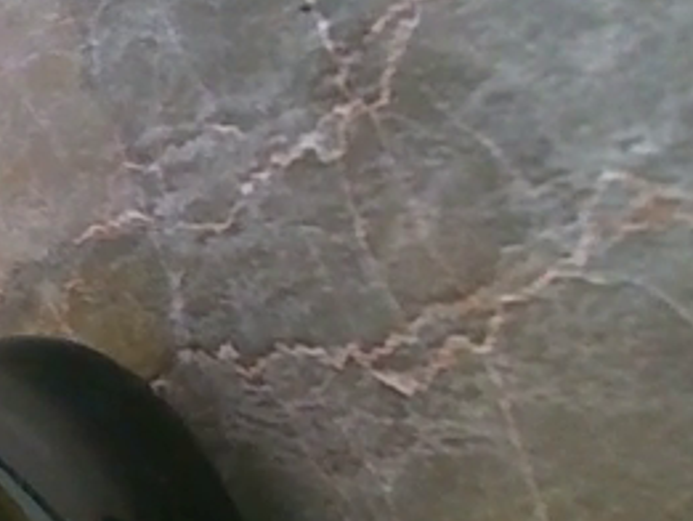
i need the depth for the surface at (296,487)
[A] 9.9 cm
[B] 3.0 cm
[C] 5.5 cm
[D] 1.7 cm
A
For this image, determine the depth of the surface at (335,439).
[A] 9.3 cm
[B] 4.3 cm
A
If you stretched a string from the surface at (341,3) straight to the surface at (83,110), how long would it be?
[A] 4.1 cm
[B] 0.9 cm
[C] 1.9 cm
A
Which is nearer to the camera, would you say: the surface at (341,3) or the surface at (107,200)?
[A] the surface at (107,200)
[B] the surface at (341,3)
B
